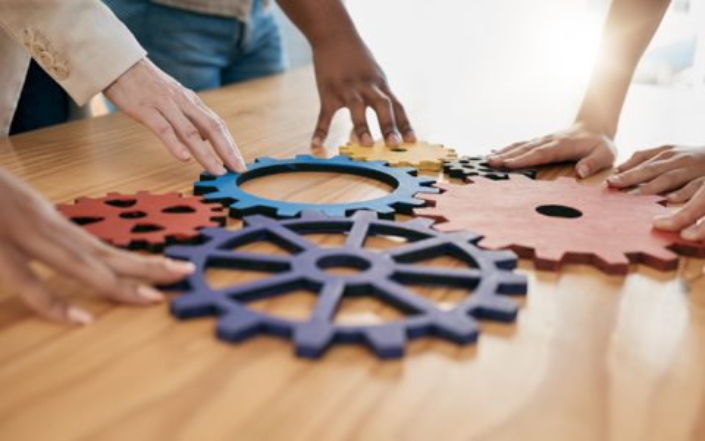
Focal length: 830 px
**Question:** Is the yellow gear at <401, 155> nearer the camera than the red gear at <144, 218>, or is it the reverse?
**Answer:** the red gear

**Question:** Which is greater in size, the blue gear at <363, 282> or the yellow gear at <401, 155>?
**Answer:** the blue gear

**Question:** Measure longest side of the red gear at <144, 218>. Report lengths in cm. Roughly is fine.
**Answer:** ~15 cm

